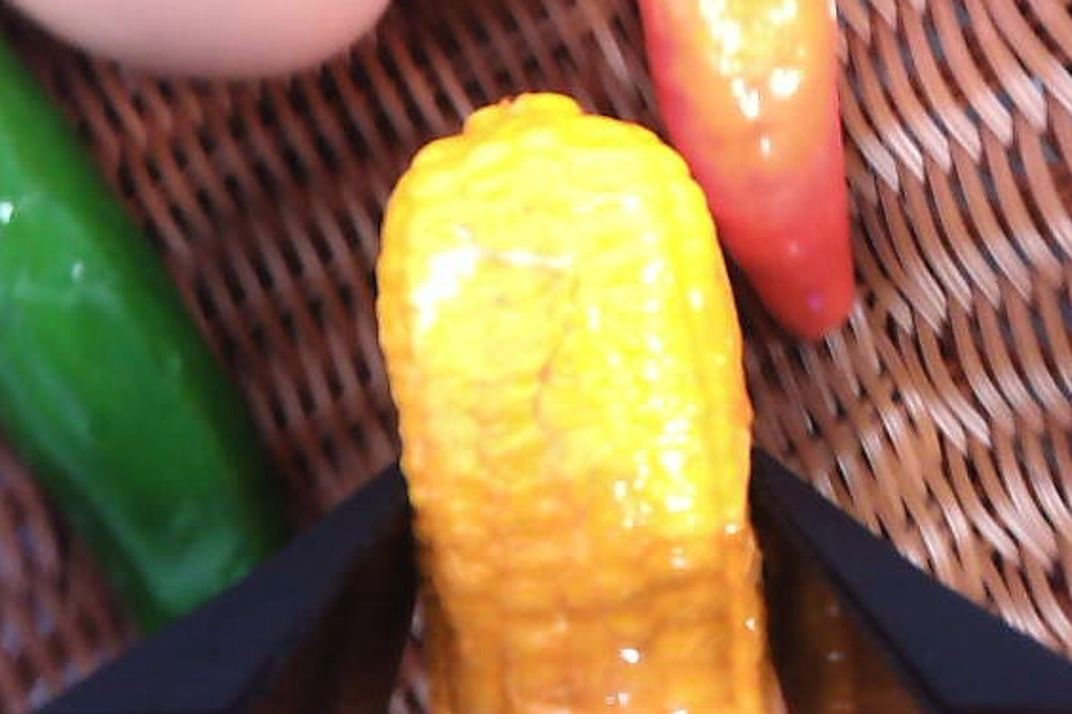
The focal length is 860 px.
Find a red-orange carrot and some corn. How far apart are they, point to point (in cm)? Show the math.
Red-orange carrot: pixel (734, 40), depth ≈ 11.8 cm
Corn: pixel (561, 422), depth ≈ 8.8 cm
Offset across the image ≈ 5.2 cm
Depth offset = 11.8 - 8.8 = 3.0 cm
Distance = √(offset across the image² + depth offset²) = √(5.2² + 3.0²) = 6.0 cm
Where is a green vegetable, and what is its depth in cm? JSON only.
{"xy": [78, 382], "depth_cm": 12.2}
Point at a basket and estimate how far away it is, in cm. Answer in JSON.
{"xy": [972, 289], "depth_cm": 13.0}
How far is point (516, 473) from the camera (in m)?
0.09
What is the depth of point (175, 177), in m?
0.15
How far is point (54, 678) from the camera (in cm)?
12.9
